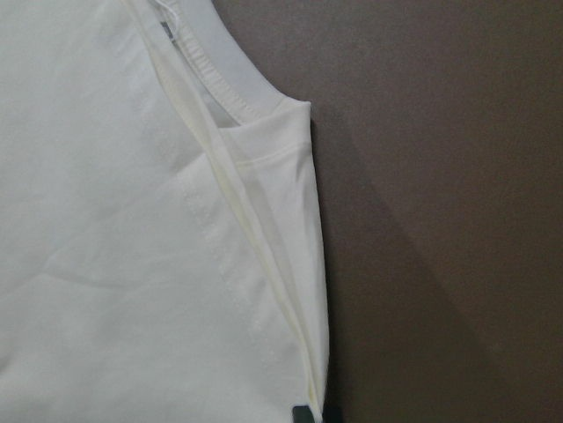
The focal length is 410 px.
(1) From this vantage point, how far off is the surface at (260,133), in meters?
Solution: 0.214 m
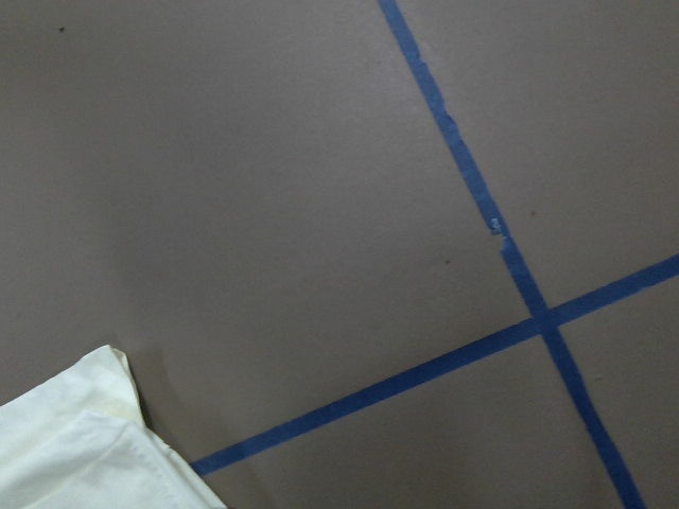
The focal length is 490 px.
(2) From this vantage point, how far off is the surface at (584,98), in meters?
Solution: 0.283 m
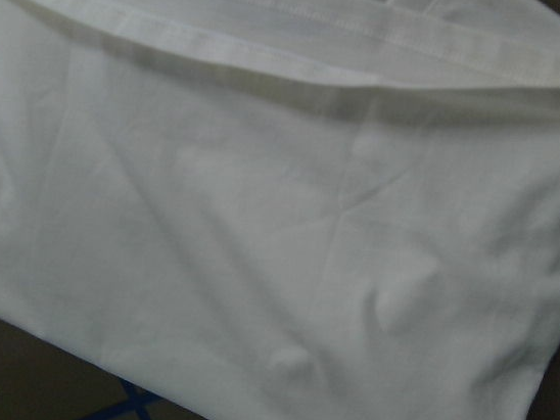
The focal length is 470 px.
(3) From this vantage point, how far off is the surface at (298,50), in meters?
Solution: 0.296 m
